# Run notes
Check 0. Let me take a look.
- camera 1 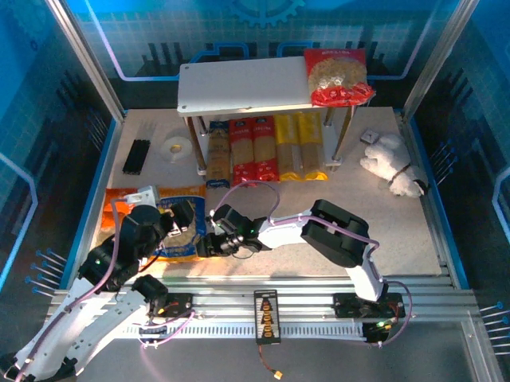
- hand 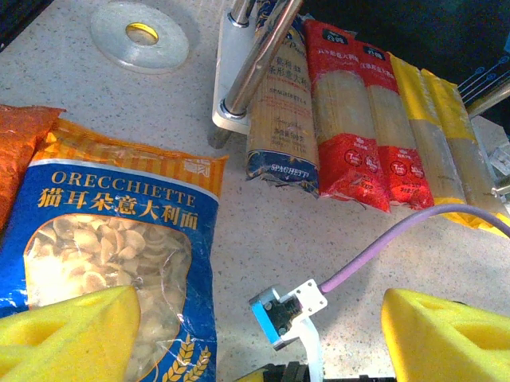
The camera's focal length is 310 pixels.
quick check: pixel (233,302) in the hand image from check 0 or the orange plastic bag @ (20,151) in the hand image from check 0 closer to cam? The orange plastic bag @ (20,151) in the hand image from check 0
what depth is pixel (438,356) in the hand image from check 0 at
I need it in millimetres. 65 millimeters
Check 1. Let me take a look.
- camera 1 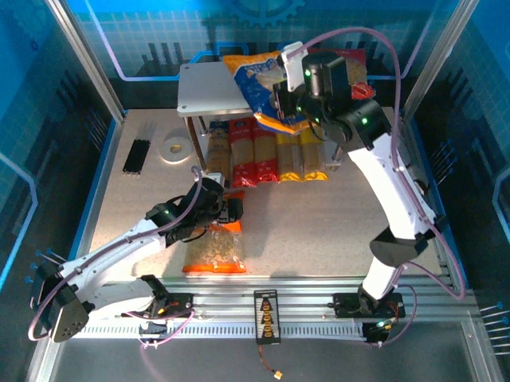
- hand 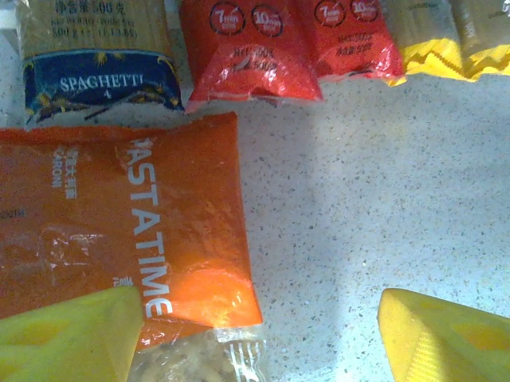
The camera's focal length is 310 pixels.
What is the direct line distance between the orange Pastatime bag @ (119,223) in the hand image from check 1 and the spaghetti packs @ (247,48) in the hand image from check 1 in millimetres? 124 millimeters
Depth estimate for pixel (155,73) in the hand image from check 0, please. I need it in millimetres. 397 millimeters
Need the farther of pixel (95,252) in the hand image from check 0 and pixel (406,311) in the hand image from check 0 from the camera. Pixel (95,252) in the hand image from check 0
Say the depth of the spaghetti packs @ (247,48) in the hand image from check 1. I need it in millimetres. 171 millimeters
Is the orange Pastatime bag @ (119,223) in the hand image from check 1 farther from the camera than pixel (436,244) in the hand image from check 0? No
